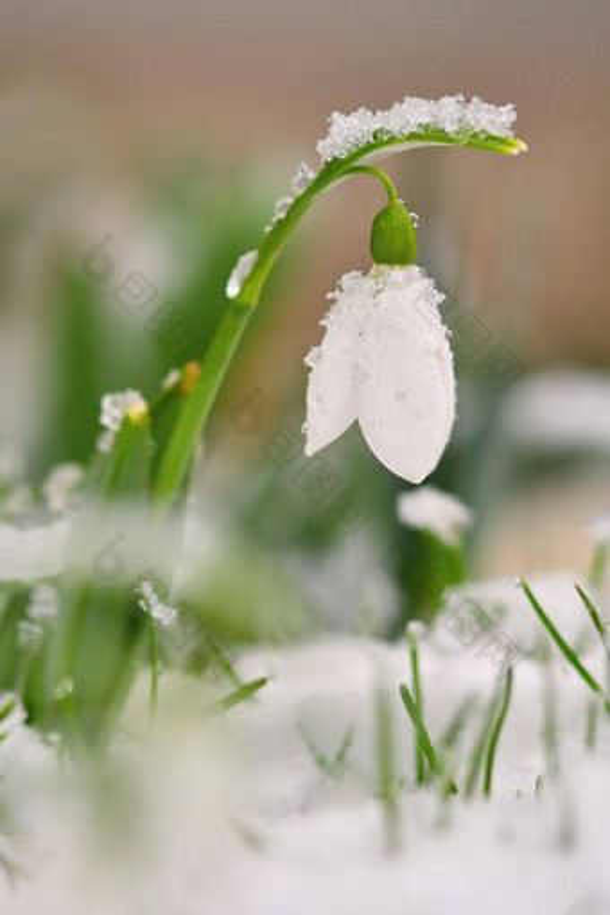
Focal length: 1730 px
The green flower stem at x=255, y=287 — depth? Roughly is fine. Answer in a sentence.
The green flower stem at x=255, y=287 sits about 19 cm away.
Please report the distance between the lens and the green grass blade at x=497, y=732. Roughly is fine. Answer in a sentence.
I'd estimate 18 cm.
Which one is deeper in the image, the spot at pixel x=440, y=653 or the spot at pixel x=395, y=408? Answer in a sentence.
It would be the spot at pixel x=440, y=653.
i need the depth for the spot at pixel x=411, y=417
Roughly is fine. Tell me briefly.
Somewhere near 18 cm.
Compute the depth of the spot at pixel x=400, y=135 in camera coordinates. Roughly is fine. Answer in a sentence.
It's roughly 18 cm from the lens.
